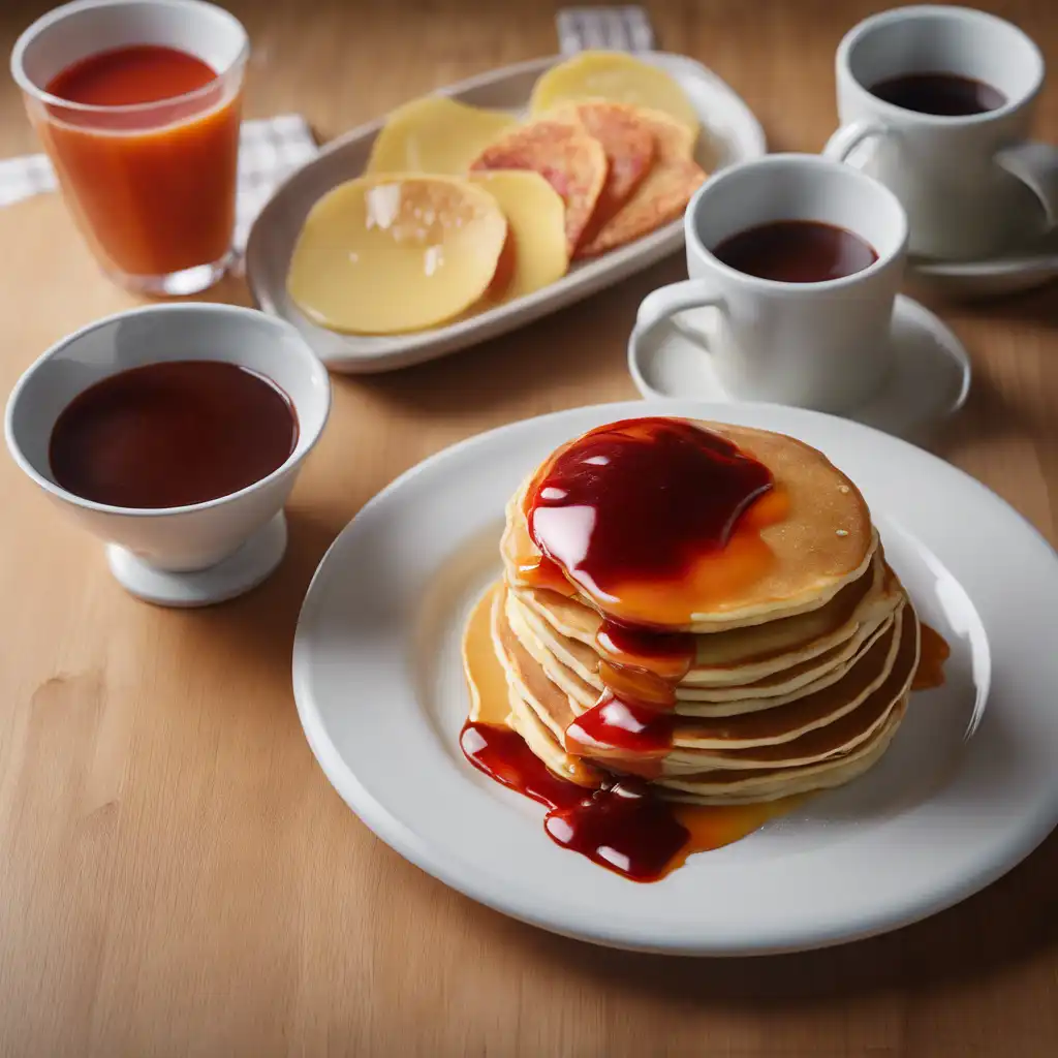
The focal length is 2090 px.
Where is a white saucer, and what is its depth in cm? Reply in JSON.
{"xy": [889, 408], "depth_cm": 88.0}
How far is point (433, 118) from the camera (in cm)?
100.8
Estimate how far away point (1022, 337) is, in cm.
92.8
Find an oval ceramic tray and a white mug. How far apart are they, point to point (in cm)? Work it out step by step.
Oval ceramic tray: at (576, 284), depth ≈ 91.8 cm
White mug: at (791, 315), depth ≈ 84.9 cm
Gap across the image ≈ 8.8 cm
Depth gap = 91.8 − 84.9 = 6.9 cm
Distance = √(gap across the image² + depth gap²) = √(8.8² + 6.9²) = 11.2 cm
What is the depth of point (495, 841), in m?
0.706
